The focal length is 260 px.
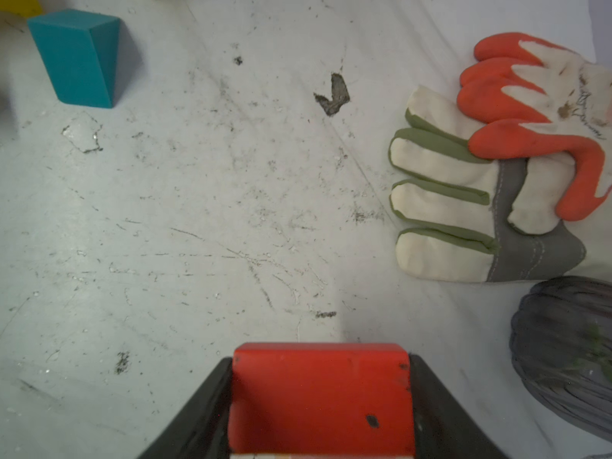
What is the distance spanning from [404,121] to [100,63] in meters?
0.21

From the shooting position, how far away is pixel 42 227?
0.16 m

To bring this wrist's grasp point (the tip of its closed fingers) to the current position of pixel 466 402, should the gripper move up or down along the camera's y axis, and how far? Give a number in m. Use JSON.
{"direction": "down", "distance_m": 0.082}

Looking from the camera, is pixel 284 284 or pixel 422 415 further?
pixel 284 284

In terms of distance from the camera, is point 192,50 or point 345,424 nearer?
point 345,424

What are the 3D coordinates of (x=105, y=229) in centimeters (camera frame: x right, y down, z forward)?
(-12.6, 0.0, 16.9)

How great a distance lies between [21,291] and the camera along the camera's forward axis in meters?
0.16

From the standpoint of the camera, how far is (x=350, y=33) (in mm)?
198

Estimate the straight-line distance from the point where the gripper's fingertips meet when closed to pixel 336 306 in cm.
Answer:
9.7

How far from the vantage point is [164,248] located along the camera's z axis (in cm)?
17.4

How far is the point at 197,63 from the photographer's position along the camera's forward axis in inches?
7.10

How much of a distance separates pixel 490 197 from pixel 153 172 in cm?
25.2

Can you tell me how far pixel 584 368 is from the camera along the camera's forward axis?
0.17 m

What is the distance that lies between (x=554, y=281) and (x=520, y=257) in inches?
1.65

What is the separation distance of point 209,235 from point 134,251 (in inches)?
1.83

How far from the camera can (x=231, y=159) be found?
0.18 m

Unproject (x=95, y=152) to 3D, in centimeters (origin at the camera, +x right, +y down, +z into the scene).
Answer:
(-13.3, -4.6, 16.9)

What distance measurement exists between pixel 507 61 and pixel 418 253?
160mm

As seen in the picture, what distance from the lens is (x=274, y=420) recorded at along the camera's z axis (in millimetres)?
84

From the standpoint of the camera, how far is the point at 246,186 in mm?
183

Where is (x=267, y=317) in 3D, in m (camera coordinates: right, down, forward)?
(-0.026, 0.057, 0.183)

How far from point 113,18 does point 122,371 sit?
211 millimetres

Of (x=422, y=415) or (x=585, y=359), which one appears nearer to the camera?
(x=422, y=415)

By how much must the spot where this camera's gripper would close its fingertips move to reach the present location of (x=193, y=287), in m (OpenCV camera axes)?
(-0.078, -0.012, 0.081)

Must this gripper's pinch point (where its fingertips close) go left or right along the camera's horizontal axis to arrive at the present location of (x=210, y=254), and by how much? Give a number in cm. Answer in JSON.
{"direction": "left", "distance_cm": 6.7}

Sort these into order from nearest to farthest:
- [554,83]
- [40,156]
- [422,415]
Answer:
[422,415] → [40,156] → [554,83]

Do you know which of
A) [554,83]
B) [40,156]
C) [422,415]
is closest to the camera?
[422,415]
